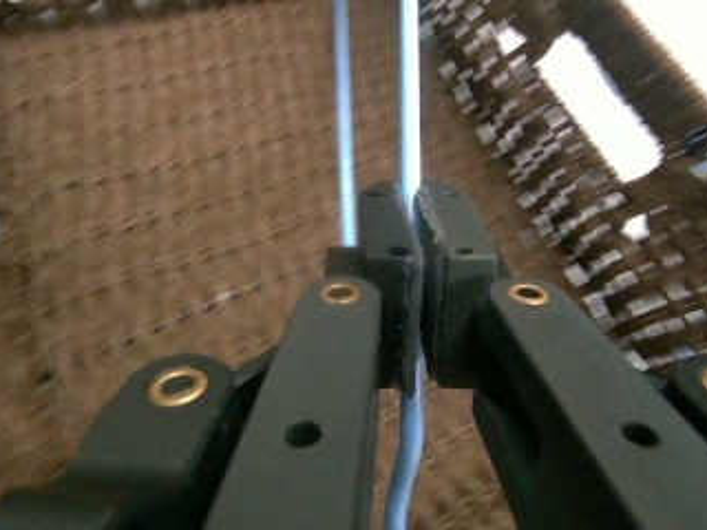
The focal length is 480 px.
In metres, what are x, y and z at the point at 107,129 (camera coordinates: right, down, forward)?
(-0.118, -0.065, 0.235)

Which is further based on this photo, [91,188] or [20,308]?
[91,188]

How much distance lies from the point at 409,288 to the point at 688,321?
0.602 ft

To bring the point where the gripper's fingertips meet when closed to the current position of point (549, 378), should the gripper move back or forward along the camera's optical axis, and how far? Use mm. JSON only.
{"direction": "back", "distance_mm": 47}

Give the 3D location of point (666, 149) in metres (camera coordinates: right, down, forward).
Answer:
(0.133, -0.049, 0.196)

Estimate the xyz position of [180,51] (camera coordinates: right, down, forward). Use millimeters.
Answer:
(-93, -115, 263)

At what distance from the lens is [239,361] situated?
0.675 ft

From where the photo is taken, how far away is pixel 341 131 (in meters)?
0.267

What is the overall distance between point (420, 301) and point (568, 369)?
0.111 ft

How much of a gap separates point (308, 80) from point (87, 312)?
168mm

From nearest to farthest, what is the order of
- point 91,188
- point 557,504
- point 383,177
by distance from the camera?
point 557,504
point 91,188
point 383,177

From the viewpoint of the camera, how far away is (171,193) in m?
0.230

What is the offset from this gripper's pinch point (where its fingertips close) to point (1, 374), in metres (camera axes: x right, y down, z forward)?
(-0.123, 0.040, 0.051)

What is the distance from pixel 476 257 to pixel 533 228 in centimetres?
20.2

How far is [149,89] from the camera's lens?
249 mm

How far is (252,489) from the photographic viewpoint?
47 mm

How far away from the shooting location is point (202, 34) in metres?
0.271

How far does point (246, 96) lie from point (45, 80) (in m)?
0.094

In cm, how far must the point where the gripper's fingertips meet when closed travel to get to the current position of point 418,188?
1.8

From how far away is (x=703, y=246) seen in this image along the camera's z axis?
7.66 inches

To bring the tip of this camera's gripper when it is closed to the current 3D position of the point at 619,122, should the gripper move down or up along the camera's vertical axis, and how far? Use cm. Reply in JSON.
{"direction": "up", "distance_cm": 6.1}

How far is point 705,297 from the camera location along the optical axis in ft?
0.648

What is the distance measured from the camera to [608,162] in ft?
0.729

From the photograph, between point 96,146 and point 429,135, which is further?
point 429,135

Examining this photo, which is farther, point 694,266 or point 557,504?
point 694,266

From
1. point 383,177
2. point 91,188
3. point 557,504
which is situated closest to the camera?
point 557,504

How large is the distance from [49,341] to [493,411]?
183mm
